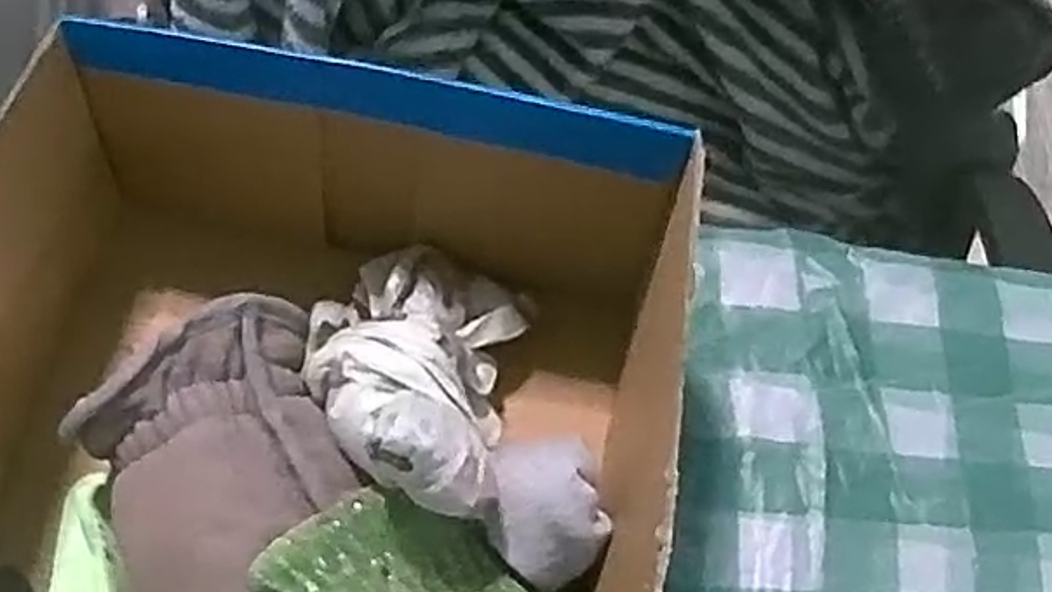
**The cardboard box at (269,164) would fall on which page of a book spread, left or right, if the image is printed mirrored?**
Right.

**To set a sponge in the same half of the image as the part of the cardboard box at (269,164), should the robot put it in the right or left half?**
Left.

